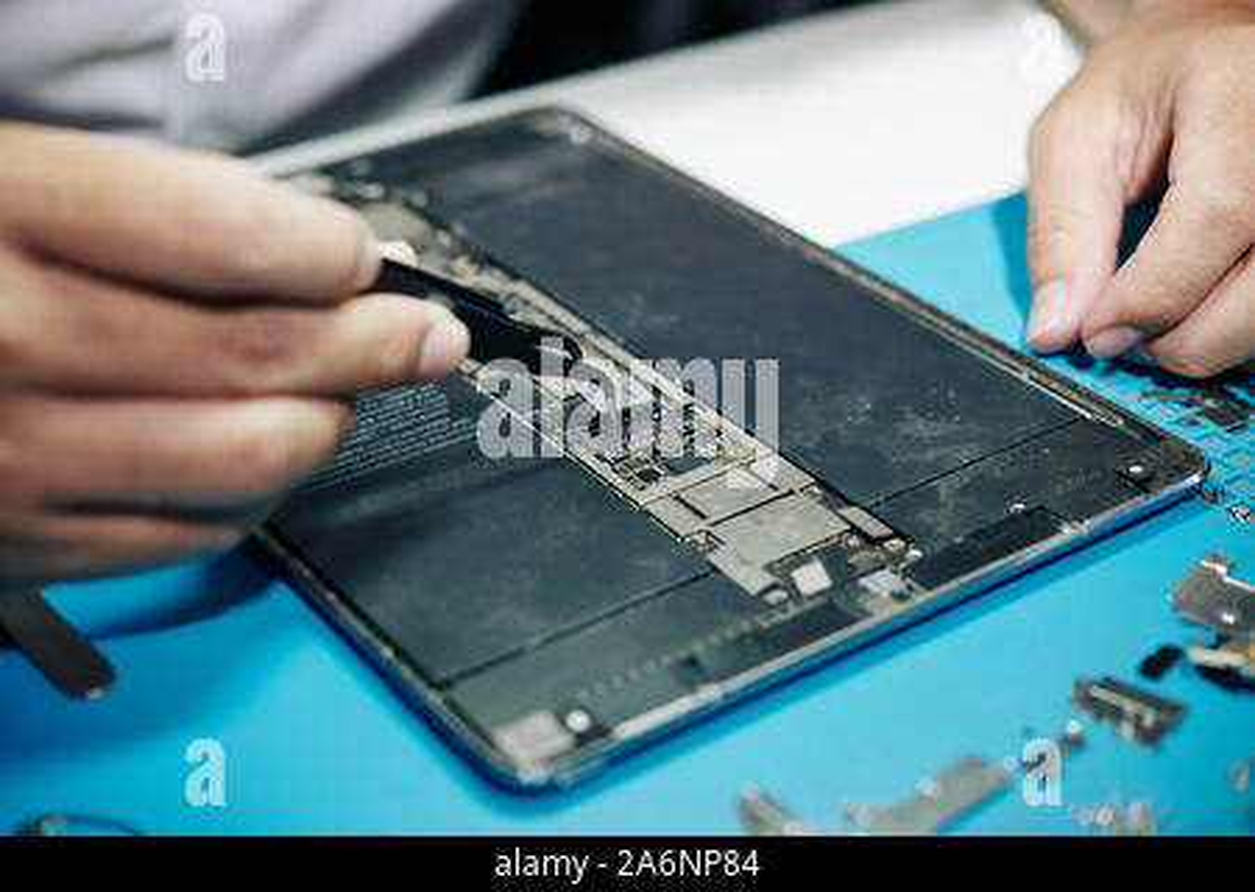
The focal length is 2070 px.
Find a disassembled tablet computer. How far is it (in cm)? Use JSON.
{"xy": [673, 461], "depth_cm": 47.2}
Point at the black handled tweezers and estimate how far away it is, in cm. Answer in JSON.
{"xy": [483, 319], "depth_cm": 45.4}
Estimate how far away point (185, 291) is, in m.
0.379
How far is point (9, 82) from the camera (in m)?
0.578
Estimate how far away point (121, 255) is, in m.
0.371
